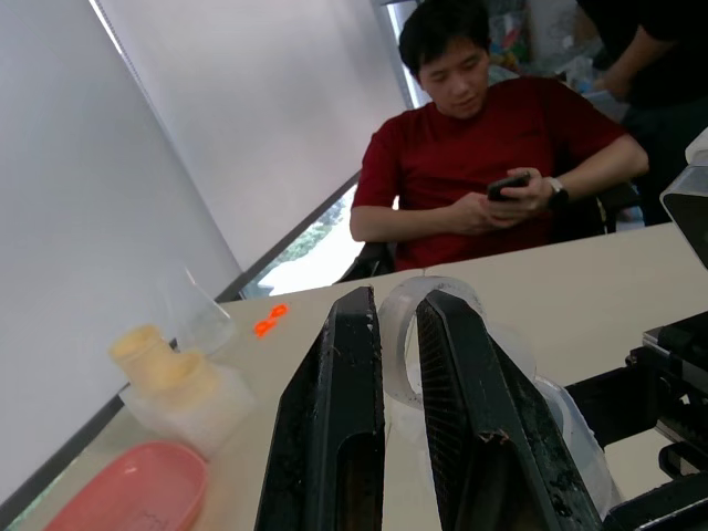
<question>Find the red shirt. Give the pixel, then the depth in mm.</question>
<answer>(476, 165), 951 millimetres</answer>
